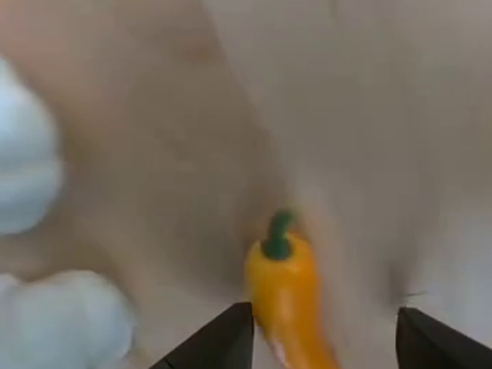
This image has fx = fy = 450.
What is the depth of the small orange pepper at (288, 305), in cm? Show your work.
True size ≈ 1.6 cm
Endpoints: (253, 313), (320, 298)
Apparent size = √((320 - 253)² + (313 - 298)²) = 69 px
Depth = focal length · true size / apparent size = 450 · 1.6 / 69 = 10.4 cm
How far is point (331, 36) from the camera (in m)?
0.077
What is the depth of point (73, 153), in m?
0.096
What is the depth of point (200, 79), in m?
0.084
